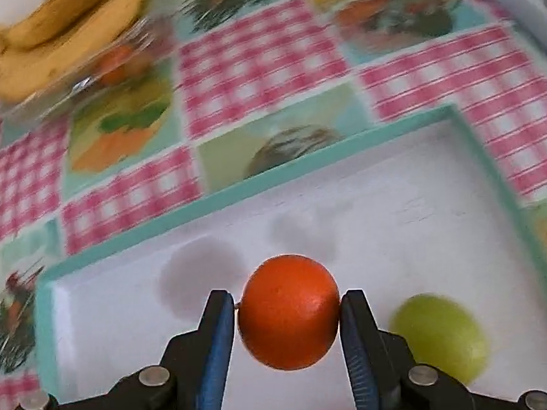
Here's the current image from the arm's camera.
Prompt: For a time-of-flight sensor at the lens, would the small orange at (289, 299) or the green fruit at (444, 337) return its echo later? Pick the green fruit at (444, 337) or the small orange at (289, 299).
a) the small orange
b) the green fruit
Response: b

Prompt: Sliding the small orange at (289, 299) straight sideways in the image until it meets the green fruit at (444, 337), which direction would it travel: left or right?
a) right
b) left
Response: a

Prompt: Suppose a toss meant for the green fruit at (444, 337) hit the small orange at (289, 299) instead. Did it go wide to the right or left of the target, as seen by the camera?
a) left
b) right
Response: a

